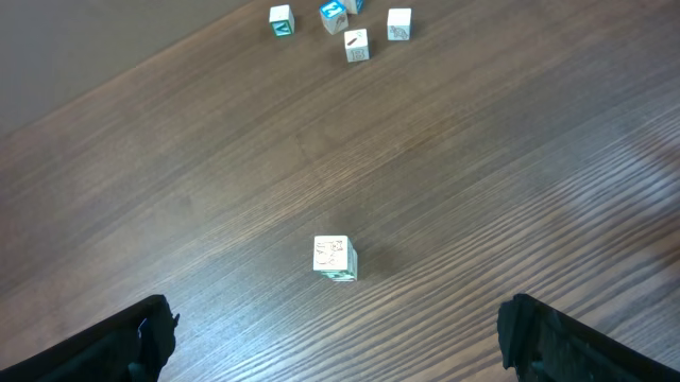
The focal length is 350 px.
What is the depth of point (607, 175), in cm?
37.3
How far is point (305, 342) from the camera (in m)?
0.364
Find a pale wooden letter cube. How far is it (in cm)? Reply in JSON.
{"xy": [355, 36], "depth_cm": 46.6}
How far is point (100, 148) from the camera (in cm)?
51.4
